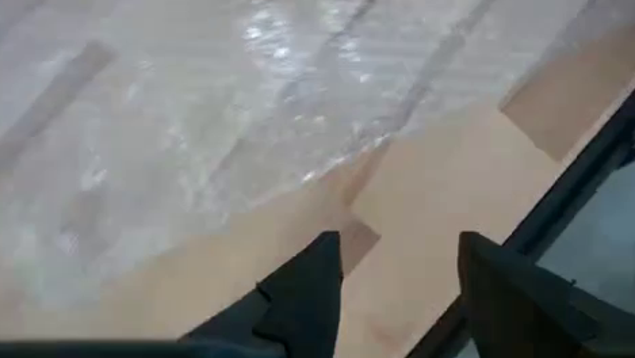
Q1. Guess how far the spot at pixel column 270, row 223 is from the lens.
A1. 9.2in.

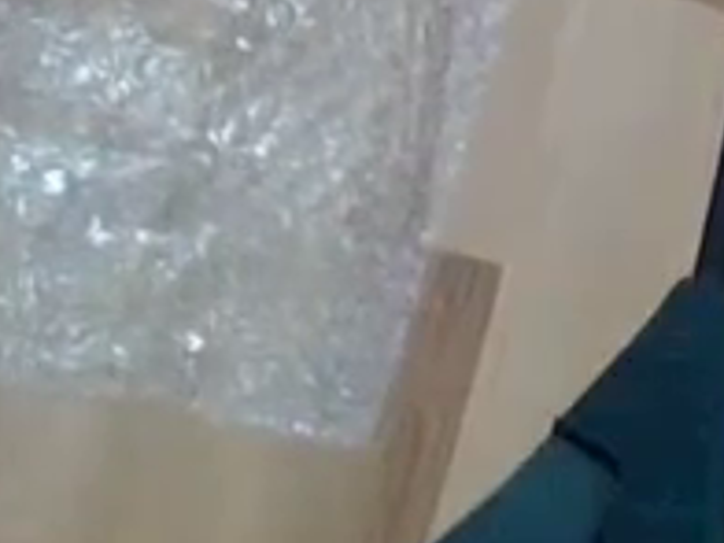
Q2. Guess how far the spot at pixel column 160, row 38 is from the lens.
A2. 12.9in.

